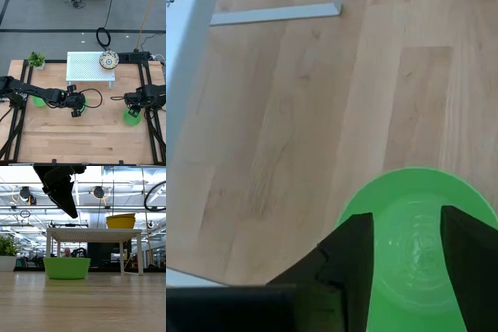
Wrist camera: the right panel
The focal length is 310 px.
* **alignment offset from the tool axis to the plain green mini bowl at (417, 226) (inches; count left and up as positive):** -0.9, -3.0
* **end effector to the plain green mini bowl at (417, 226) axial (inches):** 4.6
